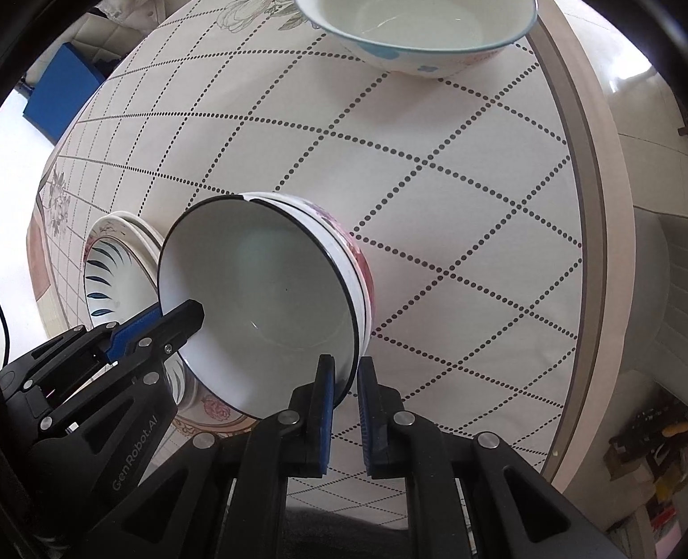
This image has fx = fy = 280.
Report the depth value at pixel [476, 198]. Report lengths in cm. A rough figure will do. About 14 centimetres.
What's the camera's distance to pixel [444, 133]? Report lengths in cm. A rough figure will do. Maybe 14 centimetres.
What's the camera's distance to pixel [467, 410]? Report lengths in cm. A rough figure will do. Maybe 18 centimetres.
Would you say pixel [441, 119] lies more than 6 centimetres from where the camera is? yep
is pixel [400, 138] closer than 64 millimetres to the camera nope
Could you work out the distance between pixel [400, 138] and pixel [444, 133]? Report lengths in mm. ~27 millimetres
